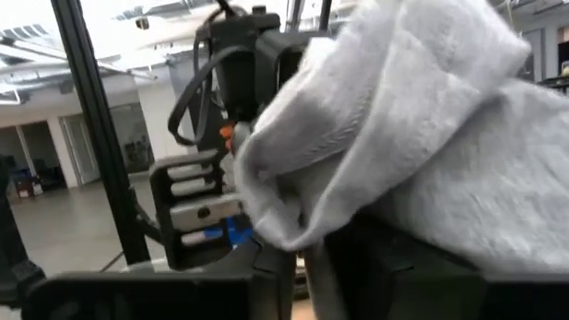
The distance from the camera to the spot at (38, 187) comes out to 472 centimetres.
The spot at (409, 305) and the spot at (78, 148) differ in depth, and the closer of them is the spot at (409, 305).
Looking through the camera, the spot at (430, 258) is about 6 centimetres away.
